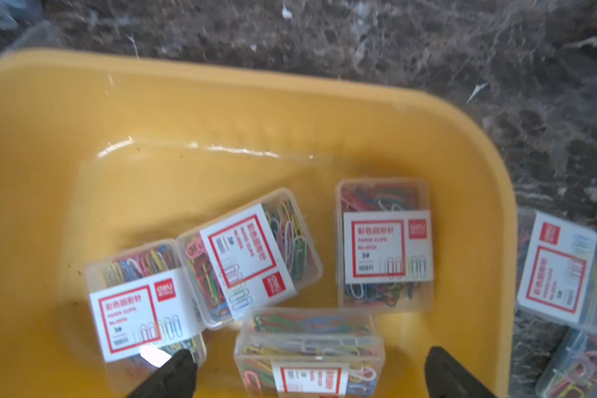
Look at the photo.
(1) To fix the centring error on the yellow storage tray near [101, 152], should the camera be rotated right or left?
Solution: left
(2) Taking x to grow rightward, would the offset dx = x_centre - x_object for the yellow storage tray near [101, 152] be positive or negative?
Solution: positive
